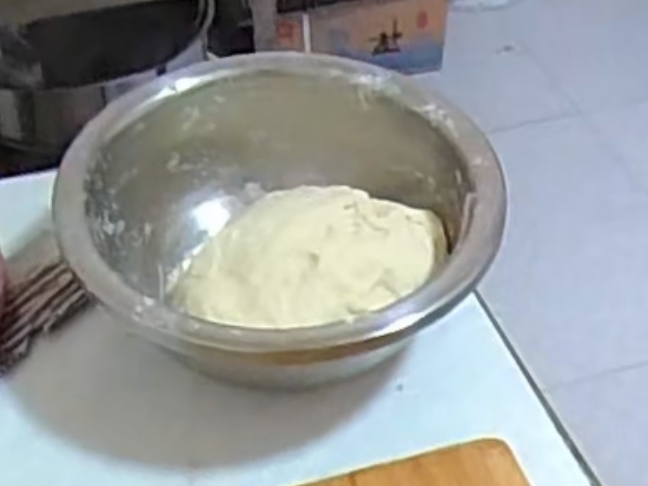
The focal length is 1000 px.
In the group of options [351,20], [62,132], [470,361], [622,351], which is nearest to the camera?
[470,361]

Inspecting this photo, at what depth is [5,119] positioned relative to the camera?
1154 millimetres

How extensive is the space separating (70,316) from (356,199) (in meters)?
0.212

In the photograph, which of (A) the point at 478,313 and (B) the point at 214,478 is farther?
(A) the point at 478,313

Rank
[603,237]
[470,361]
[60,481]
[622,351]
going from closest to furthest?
1. [60,481]
2. [470,361]
3. [622,351]
4. [603,237]

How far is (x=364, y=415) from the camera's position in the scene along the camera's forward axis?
2.082 ft

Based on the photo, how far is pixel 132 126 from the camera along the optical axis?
700mm

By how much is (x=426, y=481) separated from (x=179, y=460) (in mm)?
155

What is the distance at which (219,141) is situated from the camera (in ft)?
2.447

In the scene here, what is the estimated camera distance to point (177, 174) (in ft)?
2.429

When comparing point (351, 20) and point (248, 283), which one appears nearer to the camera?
point (248, 283)

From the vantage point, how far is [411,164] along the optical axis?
726 mm

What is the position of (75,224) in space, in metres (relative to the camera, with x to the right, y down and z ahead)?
(-0.151, -0.011, 0.602)

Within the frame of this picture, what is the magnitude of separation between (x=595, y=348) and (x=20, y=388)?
1.146 metres

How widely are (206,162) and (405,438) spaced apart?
0.259m

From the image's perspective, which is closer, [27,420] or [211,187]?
[27,420]

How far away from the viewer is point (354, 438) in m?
0.624

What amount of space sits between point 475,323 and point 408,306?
13.7cm

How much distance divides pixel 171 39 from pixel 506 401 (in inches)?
31.15

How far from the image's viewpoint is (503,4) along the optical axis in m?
2.405

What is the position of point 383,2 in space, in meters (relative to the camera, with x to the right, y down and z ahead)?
(0.123, -0.499, 2.068)

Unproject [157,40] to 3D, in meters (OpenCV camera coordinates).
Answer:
(-0.215, -0.261, 1.278)

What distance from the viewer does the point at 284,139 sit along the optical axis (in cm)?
75.1
